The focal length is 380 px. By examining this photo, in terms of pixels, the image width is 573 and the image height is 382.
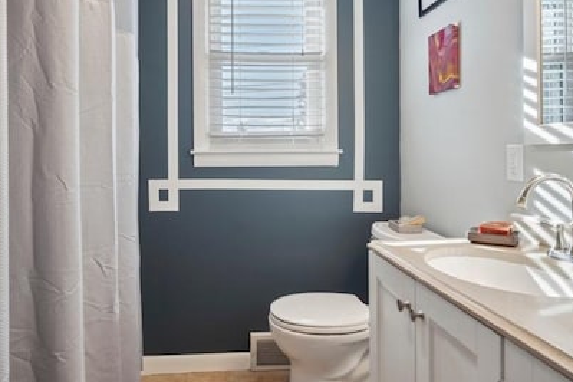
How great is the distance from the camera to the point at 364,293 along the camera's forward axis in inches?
86.8

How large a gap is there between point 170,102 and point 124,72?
67 centimetres

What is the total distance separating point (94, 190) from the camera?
0.93 meters

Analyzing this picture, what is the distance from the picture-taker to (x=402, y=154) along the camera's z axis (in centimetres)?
218

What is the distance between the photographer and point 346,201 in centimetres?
217

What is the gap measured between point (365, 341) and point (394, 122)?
1.16 m

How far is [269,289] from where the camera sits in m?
2.13

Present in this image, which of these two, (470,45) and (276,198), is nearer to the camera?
(470,45)

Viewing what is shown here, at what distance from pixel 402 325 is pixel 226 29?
5.41ft

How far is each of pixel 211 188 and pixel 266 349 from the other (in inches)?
35.4

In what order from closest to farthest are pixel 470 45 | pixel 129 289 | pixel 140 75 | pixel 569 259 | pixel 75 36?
pixel 75 36 → pixel 569 259 → pixel 129 289 → pixel 470 45 → pixel 140 75

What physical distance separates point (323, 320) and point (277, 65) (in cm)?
131

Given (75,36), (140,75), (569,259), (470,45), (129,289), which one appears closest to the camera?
(75,36)

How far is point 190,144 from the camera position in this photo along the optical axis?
6.63 feet

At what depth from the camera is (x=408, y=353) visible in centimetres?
113

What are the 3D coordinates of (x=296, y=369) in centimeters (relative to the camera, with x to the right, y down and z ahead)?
(3, 76, 172)

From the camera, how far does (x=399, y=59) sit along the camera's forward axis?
7.06 feet

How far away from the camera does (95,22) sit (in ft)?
2.96

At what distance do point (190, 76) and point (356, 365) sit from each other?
159cm

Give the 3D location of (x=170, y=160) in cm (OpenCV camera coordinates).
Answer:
(-63, -17, 201)

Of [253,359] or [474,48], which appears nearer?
[474,48]

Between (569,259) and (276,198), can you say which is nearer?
(569,259)

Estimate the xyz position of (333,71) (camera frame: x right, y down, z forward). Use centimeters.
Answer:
(25, -67, 210)
